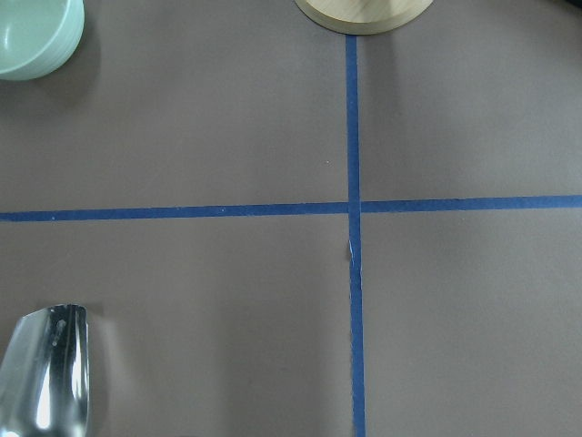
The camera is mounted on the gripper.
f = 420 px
- viewer distance to pixel (x=528, y=45): 36cm.
- depth to pixel (x=275, y=96): 39cm.
- camera depth of pixel (x=175, y=136): 40cm.
- pixel (x=99, y=300) depth estimate: 39cm.
- estimated depth of pixel (x=376, y=357): 35cm.
- depth to pixel (x=143, y=167): 40cm.
